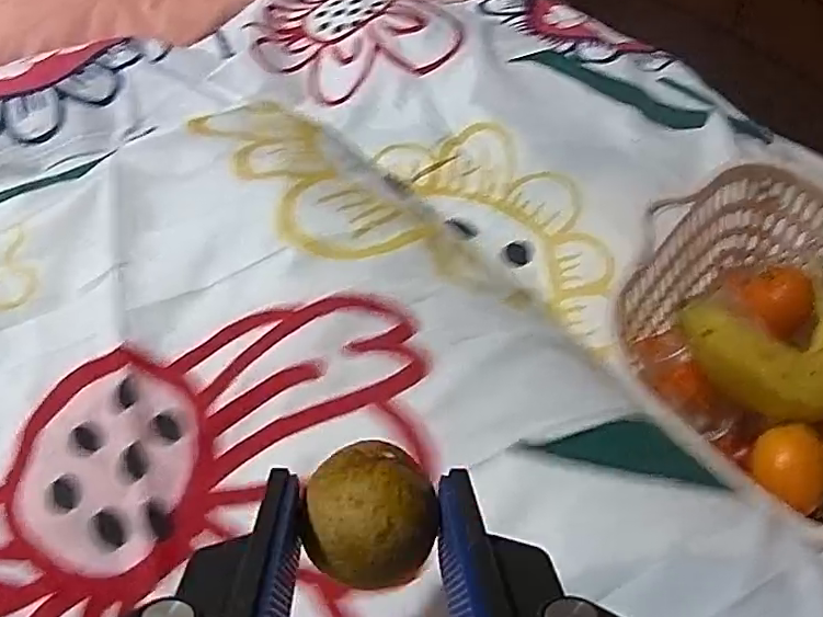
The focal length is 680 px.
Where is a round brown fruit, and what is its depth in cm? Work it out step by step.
Location: (367, 496)
Endpoints: (369, 441), (369, 590)
Apparent size = 590 − 441 = 149 px
Physical size ≈ 2.7 cm
Distance from the camera = focal length × physical size / apparent size = 680 × 2.7 / 149 = 12.3 cm
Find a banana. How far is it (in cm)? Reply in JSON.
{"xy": [781, 383], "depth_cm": 24.1}
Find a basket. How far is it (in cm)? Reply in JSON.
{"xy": [756, 215], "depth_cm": 31.1}
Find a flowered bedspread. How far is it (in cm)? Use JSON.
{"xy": [20, 349], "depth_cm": 23.6}
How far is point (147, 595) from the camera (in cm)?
17.1
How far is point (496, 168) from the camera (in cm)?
41.0
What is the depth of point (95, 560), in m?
0.178
